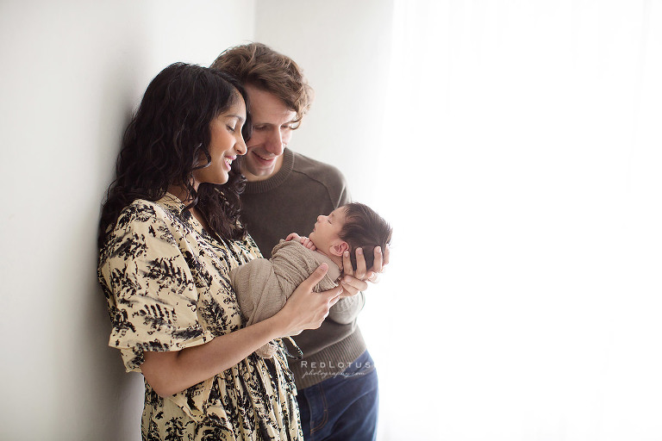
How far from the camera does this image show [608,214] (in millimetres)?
2383

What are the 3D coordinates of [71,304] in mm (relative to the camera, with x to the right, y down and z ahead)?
(-508, 164, 960)

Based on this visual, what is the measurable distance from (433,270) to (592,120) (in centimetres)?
106

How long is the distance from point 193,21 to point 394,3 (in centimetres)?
126

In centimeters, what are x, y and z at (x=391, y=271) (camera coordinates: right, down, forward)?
(32, 27, 257)

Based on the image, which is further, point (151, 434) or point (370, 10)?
point (370, 10)

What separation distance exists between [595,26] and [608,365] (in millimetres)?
1642

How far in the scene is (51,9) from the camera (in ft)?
2.68

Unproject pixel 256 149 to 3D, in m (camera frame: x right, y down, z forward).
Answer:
(-0.24, -0.23, 1.58)

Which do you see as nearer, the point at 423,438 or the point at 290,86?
the point at 290,86

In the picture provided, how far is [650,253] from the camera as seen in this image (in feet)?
7.73

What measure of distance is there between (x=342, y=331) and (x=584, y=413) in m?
1.51

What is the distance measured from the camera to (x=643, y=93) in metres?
2.33

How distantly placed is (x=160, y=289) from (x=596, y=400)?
2311 mm

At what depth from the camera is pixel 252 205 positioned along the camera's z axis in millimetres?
1724

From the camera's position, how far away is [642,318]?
238 centimetres

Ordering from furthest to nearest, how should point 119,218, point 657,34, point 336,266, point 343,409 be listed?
point 657,34
point 343,409
point 336,266
point 119,218

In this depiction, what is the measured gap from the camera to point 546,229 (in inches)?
95.7

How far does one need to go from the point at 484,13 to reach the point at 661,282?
1562mm

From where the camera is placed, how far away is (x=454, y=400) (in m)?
2.58

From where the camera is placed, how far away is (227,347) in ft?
3.41

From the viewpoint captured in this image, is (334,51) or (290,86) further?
(334,51)

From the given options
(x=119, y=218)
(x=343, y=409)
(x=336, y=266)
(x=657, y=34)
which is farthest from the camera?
(x=657, y=34)
